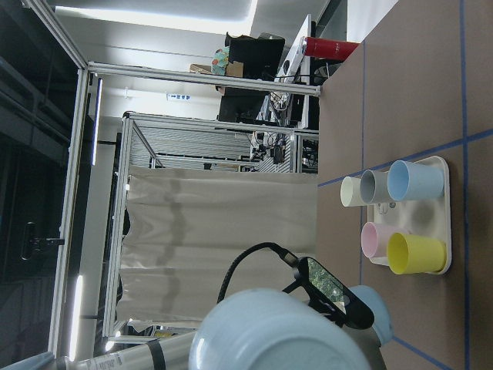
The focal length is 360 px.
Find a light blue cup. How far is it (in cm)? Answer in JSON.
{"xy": [411, 181], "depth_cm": 62.7}
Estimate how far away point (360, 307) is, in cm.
40.8
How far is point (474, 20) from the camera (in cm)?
61.2
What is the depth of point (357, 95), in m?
1.08
